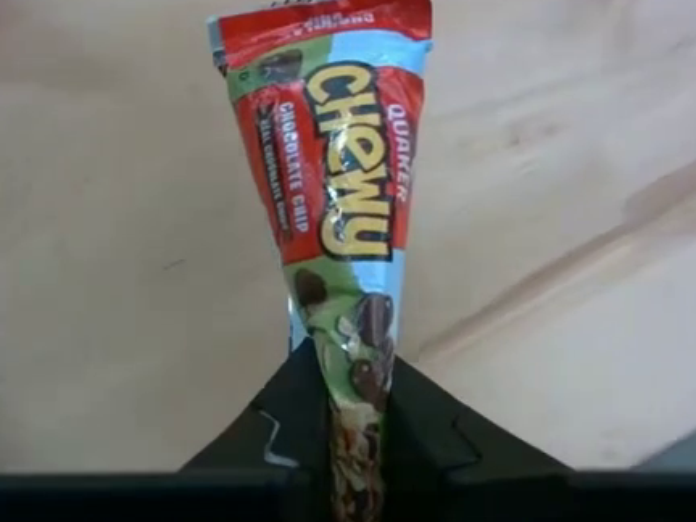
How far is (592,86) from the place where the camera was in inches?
6.07

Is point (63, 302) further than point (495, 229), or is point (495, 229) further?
point (495, 229)

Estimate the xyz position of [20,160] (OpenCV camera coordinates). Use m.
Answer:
(-0.078, -0.024, 0.116)

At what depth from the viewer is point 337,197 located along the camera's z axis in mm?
80

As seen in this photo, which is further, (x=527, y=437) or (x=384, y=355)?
(x=527, y=437)

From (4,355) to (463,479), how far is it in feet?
0.385

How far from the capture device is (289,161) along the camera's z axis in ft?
0.267

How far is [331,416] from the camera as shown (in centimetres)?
7.6

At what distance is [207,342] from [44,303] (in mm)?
41

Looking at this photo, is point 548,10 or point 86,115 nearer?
point 86,115

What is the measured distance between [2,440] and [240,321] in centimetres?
6.8

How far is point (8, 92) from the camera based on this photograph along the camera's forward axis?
4.46 inches

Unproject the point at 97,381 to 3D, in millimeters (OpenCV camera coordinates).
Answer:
(-65, 31, 128)

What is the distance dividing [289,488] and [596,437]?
16.6cm

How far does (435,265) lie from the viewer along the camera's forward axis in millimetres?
149

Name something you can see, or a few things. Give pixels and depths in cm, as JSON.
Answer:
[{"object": "bar", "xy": [331, 155], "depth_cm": 8.1}]

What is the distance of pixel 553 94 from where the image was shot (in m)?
0.151

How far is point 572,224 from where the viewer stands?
0.159 metres
